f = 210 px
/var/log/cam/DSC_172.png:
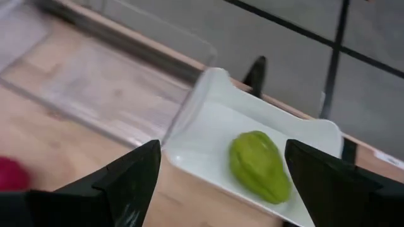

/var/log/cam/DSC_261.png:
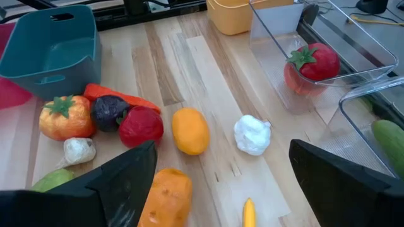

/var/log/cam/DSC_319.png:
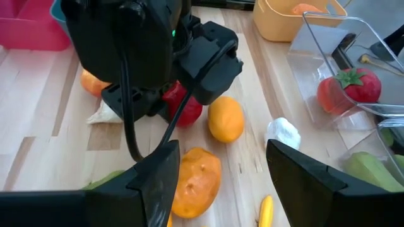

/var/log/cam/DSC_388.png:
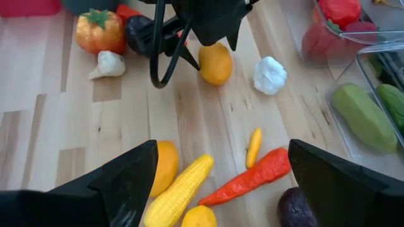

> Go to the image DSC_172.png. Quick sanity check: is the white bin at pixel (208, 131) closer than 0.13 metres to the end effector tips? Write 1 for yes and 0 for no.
0
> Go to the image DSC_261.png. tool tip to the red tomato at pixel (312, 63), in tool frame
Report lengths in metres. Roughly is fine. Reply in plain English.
In the end effector's own frame, reaching the red tomato at pixel (312, 63) takes a move of 0.14 metres right, 0.02 metres up and 0.20 metres forward.
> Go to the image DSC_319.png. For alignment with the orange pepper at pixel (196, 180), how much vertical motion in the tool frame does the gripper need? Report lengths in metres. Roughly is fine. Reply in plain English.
From the hand camera's perspective, the orange pepper at pixel (196, 180) is offset from the gripper centerline by 0.10 metres down.
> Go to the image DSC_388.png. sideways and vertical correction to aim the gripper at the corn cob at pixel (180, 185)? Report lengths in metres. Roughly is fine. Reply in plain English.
The end effector points straight at the corn cob at pixel (180, 185) after shifting 0.04 metres left and 0.12 metres down.
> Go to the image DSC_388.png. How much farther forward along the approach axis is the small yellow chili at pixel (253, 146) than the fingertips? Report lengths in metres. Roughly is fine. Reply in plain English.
Along where the gripper points, the separation between its tips and the small yellow chili at pixel (253, 146) is 0.18 metres.
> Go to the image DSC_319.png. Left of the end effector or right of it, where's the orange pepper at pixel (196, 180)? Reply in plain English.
The lateral correction needed for the orange pepper at pixel (196, 180) is to the left.
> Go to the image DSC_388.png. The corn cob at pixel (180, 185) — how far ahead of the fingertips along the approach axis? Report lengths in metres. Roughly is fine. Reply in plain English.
Projected onto the approach axis, the distance from the fingertips to the corn cob at pixel (180, 185) comes to 0.12 metres.
